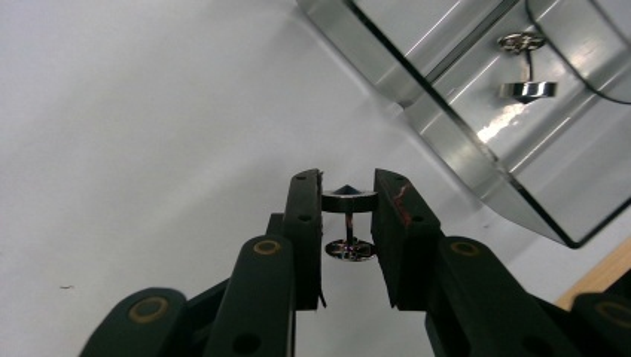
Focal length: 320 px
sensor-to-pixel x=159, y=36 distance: 5 inches.
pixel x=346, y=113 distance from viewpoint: 5 inches.
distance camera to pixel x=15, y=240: 5 inches.
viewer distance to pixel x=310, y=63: 5 inches.
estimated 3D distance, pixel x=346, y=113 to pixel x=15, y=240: 6 inches.
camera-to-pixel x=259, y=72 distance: 5 inches.
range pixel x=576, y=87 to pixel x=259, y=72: 5 inches.
